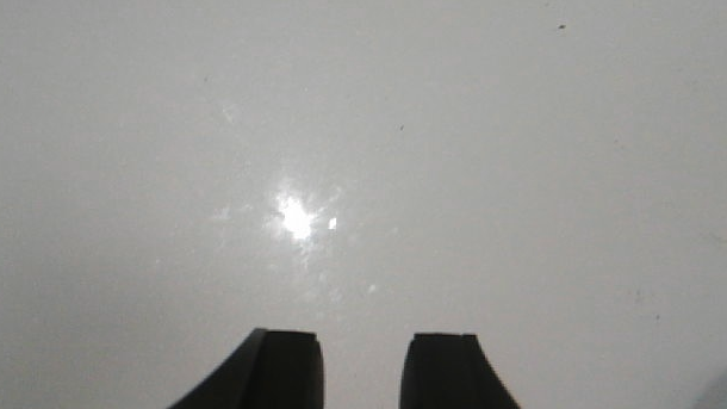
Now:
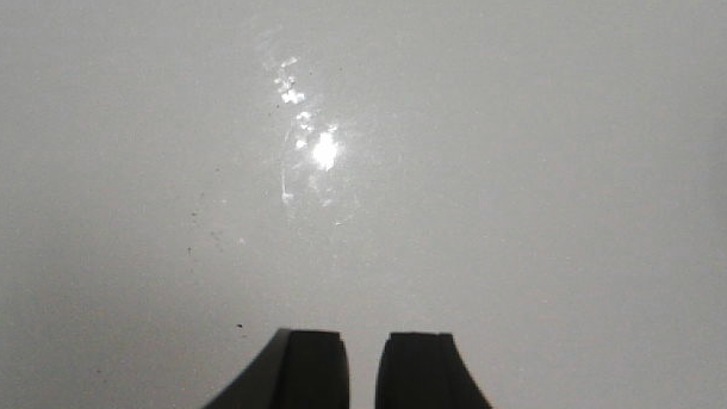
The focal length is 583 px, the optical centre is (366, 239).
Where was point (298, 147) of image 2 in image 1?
out of view
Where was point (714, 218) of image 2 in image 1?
out of view
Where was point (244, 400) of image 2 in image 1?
on the gripper
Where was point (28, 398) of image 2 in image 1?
out of view
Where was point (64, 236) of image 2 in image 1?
out of view
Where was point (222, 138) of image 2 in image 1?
out of view
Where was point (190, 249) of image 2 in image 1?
out of view
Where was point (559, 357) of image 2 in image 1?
out of view
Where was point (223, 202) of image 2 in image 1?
out of view
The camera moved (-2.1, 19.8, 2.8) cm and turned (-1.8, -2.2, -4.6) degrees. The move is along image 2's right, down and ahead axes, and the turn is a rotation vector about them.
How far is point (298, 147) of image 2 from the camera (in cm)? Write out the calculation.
Same point in image 1: out of view, so can't triangulate
Depth by eye ~ 33.7 cm
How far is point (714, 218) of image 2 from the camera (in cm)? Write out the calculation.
Same point in image 1: out of view, so can't triangulate
Depth by eye ~ 30.7 cm
